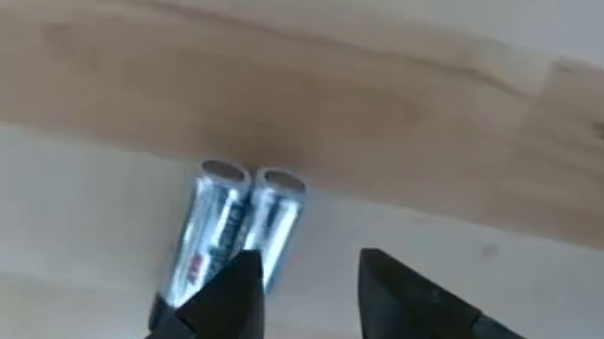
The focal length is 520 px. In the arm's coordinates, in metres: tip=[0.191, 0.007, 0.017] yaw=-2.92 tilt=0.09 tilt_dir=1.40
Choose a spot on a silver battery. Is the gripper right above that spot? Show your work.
Silver battery: at (280, 189)
Going straight down, the gripper lands at: (303, 231)
Gap right in the image ≈ -0.005 m
Gap up in the image ≈ 0.012 m
Image right, in the arm's axes = (cos(yaw), sin(yaw)) = (cos(-2.92), sin(-2.92)) = (-0.976, -0.220)
Image up, in the arm's axes = (-sin(yaw), cos(yaw)) = (0.220, -0.976)
Move = gap right × image right + gap up × image up = -0.005 × (-0.976, -0.220) + 0.012 × (0.220, -0.976) = (0.008, -0.011) m
New position = tip + move = (0.191, 0.007) + (0.008, -0.011) = (0.199, -0.004) m
Length of the move = √(0.008² + (-0.011)²) = 0.014 m
Lined up (within 0.02 m)? 0.014 < 0.02, so yes
